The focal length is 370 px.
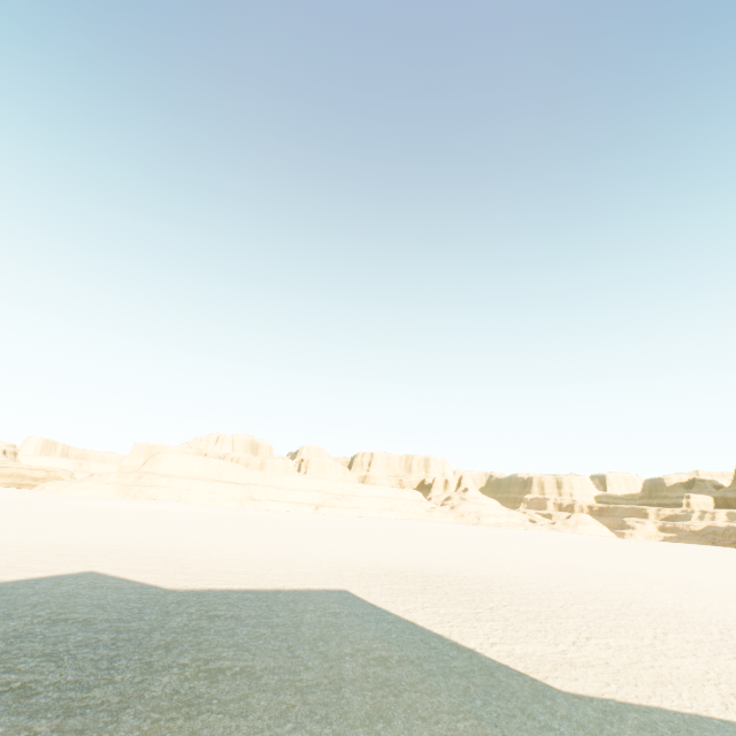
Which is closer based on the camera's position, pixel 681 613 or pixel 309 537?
pixel 681 613

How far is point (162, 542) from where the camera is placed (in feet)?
79.4

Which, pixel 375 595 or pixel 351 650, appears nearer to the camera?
pixel 351 650

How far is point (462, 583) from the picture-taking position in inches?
738

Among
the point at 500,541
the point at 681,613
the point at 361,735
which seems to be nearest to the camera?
the point at 361,735

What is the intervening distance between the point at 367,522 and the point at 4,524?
54.0 meters

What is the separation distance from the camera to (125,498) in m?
61.8

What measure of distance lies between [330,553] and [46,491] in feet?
224

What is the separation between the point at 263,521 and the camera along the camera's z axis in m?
50.4

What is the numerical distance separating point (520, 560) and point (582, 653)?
22.8 meters

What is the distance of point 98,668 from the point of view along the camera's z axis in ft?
23.7

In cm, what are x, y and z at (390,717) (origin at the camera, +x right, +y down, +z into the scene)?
(39, 607, 640)

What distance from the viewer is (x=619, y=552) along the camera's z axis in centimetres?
4812

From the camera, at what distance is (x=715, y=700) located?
8.05 meters

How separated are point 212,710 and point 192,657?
231 cm

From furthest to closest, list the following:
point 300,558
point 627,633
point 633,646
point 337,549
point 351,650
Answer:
point 337,549, point 300,558, point 627,633, point 633,646, point 351,650

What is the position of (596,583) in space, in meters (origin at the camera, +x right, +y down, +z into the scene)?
(13.75, 12.99, 22.17)

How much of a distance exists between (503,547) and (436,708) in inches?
1537

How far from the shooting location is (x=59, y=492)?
65.6m

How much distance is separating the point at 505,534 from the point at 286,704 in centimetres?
7359

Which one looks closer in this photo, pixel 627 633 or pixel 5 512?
pixel 627 633

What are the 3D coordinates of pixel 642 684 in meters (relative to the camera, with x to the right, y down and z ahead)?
(6.38, 7.37, 8.55)

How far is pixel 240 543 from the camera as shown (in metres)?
26.8
